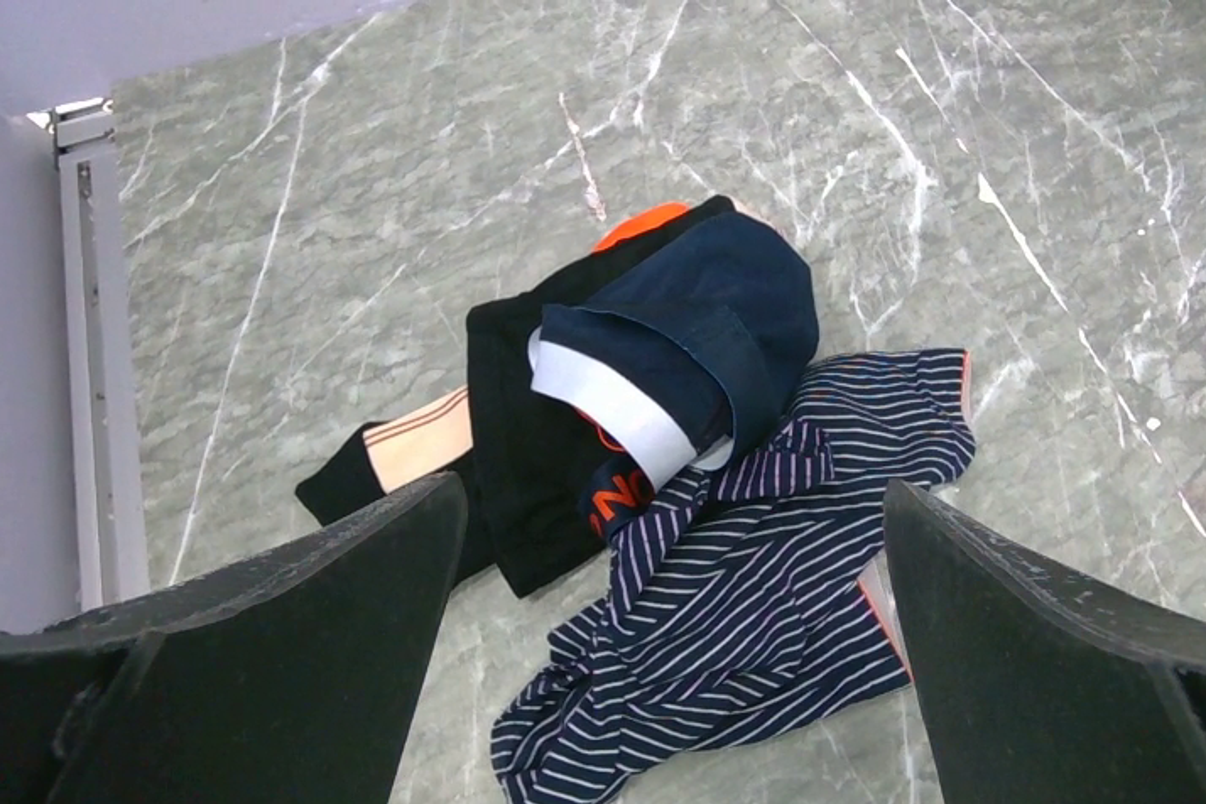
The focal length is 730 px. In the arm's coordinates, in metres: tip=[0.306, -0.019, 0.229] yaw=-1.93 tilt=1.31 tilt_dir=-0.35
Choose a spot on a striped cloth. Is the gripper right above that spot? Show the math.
Striped cloth: pixel (730, 646)
Spot straight below the gripper: (697, 616)
Gap right in the picture ≈ 0.013 m
Gap up in the picture ≈ -0.010 m
Picture right, in the arm's axes = (cos(yaw), sin(yaw)) = (cos(-1.93), sin(-1.93)) = (-0.352, -0.936)
Picture up, in the arm's axes = (-sin(yaw), cos(yaw)) = (0.936, -0.352)
Move = gap right * picture right + gap up * picture up = 0.013 * (-0.352, -0.936) + (-0.010) * (0.936, -0.352) = (-0.014, -0.009) m
Target = tip + move = (0.306, -0.019) + (-0.014, -0.009) = (0.292, -0.028) m
Length of the move = sqrt((-0.014)^2 + (-0.009)^2) = 0.017 m
Lined up (within 0.02 m)? 0.017 < 0.02, so yes
